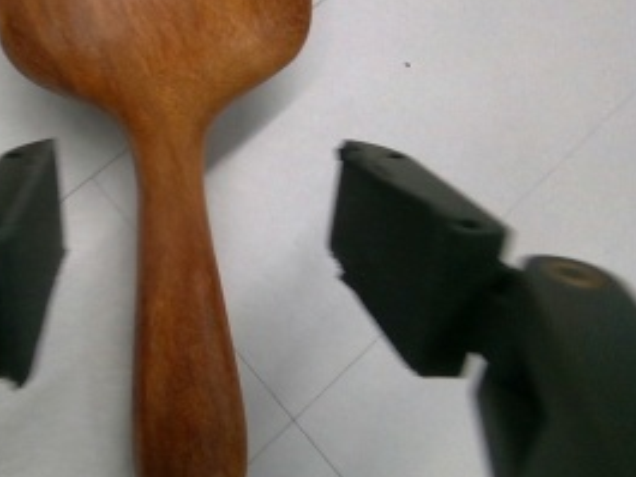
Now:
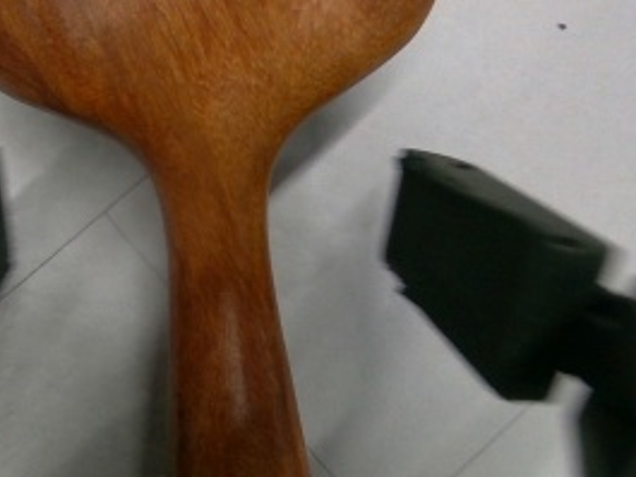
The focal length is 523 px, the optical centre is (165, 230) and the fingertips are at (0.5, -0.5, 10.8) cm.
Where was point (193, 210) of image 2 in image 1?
[154, 157]
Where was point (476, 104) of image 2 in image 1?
[351, 113]
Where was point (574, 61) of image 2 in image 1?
[417, 87]
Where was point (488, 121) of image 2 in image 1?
[359, 125]
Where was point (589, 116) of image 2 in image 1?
[428, 124]
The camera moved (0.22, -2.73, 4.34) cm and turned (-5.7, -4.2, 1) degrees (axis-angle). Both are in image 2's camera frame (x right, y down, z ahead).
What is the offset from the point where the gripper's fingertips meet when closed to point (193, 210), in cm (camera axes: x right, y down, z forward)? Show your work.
Match in image 1: (154, 157)
Lens distortion: small
With the camera's turn undone = (154, 157) rotated by (5.7, 4.2, -1) degrees = (191, 103)
Shift in y = 103 - 210 = -107 px
Pixels from centre = 103 - 230 = -127 px
Depth = (focal length × move down - pixels from centre × move ahead) / shift = (523 × (-2.73) - (-127) × 4.34) / (-107) = (-1427.79 - (-551.18)) / (-107) = -876.61 / (-107) = 8.2 cm
Right of the camera = (x - centre x) × depth / focal length = (193 - 165) × 8.2 / 523 = 0.4 cm
Down from the camera = (y - centre y) × depth / focal length = (210 - 230) × 8.2 / 523 = -0.3 cm
Offset = (right, down, depth) - fingertips = (0.4, -0.3, 8.2) - (0.5, -0.5, 10.8) = (-0.1, 0.2, -2.6) cm
Is that point where the fingertips would close? yes
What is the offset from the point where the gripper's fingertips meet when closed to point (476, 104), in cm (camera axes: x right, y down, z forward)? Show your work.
Match in image 1: (351, 113)
Lens distortion: small
With the camera's turn undone = (351, 113) rotated by (5.7, 4.2, -1) degrees = (399, 49)
Shift in x = 399 - 476 = -77 px
Pixels from centre = 399 - 165 = 234 px
Depth = (focal length × move right - pixels from centre × move ahead) / shift = (523 × 0.22 - 234 × 4.34) / (-77) = (115.06 - 1015.56) / (-77) = -900.5 / (-77) = 11.7 cm
Right of the camera = (x - centre x) × depth / focal length = (476 - 165) × 11.7 / 523 = 7.0 cm
Down from the camera = (y - centre y) × depth / focal length = (104 - 230) × 11.7 / 523 = -2.8 cm
Offset = (right, down, depth) - fingertips = (7.0, -2.8, 11.7) - (0.5, -0.5, 10.8) = (6.5, -2.3, 0.9) cm
Is that point where the fingertips would close? no
